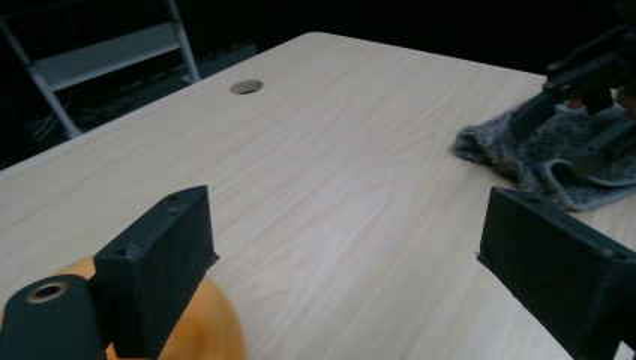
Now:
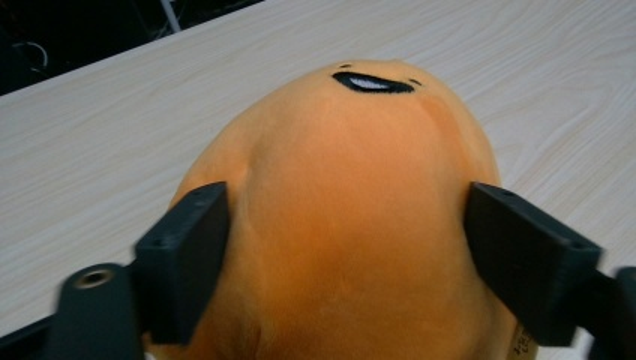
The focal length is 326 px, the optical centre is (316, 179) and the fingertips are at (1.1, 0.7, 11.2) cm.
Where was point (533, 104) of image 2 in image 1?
[338, 207]
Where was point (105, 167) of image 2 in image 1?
out of view
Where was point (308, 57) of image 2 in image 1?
[152, 180]
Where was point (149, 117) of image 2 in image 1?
out of view
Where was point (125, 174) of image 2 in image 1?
out of view
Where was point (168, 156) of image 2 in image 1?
out of view
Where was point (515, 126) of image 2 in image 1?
[321, 233]
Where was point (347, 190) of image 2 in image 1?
out of view
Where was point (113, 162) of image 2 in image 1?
out of view
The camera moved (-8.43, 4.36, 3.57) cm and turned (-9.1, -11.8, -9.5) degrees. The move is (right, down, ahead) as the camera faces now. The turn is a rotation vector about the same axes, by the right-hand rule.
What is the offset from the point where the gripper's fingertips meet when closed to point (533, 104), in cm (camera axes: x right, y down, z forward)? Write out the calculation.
In image 1: (338, 207)
Lens distortion: small
With the camera's turn undone = (338, 207) rotated by (9.1, 11.8, 9.5) degrees = (406, 164)
Shift in x = 406 - 533 = -127 px
Pixels from centre = 406 - 316 = 90 px
Depth = (focal length * move right - pixels from centre * move ahead) / shift = (326 * (-8.43) - 90 * 3.57) / (-127) = (-2748.18 - 321.3) / (-127) = -3069.48 / (-127) = 24.2 cm
Right of the camera ≈ 16.3 cm
Down from the camera ≈ -5.6 cm
From the fingertips = (right, down, depth) - fingertips = (16.3, -5.6, 24.2) - (1.1, 0.7, 11.2) = (15.2, -6.3, 13.0) cm
Between the fingers? no
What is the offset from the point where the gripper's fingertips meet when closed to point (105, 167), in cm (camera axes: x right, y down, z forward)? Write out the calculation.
In image 1: out of view, so can't triangulate
Depth by eye ≈ 24.5 cm
Right of the camera = (x - centre x) * depth / focal length = (105 - 316) * 24.5 / 326 = -15.9 cm
Down from the camera = (y - centre y) * depth / focal length = (167 - 179) * 24.5 / 326 = -0.9 cm
From the fingertips = (right, down, depth) - fingertips = (-15.9, -0.9, 24.5) - (1.1, 0.7, 11.2) = (-17.0, -1.6, 13.3) cm
Between the fingers? no
